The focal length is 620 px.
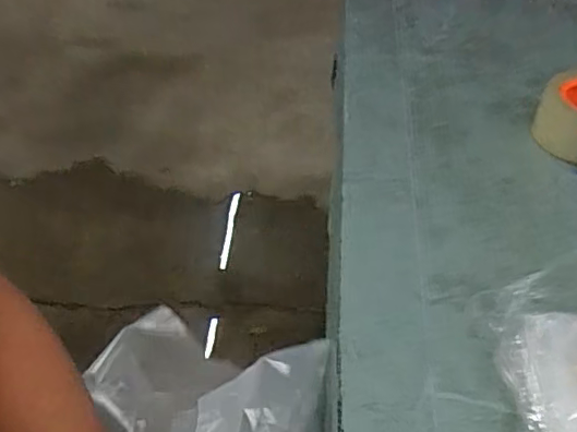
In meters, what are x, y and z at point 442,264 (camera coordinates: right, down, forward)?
(0.127, 0.041, 0.500)

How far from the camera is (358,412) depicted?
398 mm

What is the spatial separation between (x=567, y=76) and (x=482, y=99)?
103 mm

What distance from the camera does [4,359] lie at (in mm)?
342

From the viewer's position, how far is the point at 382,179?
58.5 cm

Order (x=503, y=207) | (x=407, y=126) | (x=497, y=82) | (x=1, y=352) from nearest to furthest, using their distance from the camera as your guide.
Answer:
1. (x=1, y=352)
2. (x=503, y=207)
3. (x=407, y=126)
4. (x=497, y=82)

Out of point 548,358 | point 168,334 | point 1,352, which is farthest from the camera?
point 168,334

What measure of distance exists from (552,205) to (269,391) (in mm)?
316

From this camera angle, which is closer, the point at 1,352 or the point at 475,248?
the point at 1,352

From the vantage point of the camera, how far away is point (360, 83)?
0.713 meters

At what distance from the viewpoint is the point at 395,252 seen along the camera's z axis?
513mm

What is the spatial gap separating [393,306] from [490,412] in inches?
4.28

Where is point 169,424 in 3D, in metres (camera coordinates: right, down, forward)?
(-0.091, 0.162, 0.472)

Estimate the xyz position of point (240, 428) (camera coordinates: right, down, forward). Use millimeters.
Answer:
(-33, 150, 428)

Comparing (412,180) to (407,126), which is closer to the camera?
(412,180)

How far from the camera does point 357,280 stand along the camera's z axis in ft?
1.611

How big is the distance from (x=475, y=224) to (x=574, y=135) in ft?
0.513

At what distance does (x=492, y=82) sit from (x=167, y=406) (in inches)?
21.51

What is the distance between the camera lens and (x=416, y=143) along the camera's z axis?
644 millimetres

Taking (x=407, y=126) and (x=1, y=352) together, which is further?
(x=407, y=126)

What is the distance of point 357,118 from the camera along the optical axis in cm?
65.1

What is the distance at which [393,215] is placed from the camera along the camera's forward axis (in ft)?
1.799

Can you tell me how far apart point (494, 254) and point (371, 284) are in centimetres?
11.3
